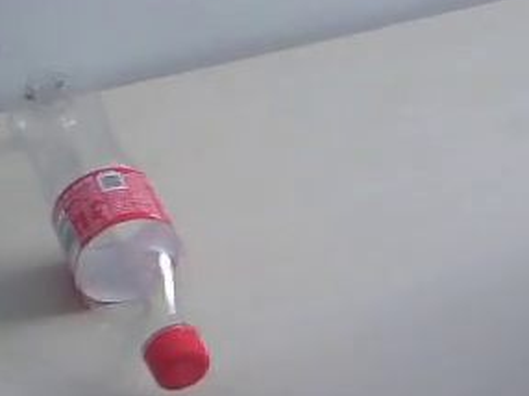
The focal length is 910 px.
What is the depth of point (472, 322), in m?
0.517
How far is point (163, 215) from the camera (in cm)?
50.0
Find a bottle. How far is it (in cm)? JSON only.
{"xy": [121, 243], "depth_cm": 48.5}
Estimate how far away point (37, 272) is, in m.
0.540
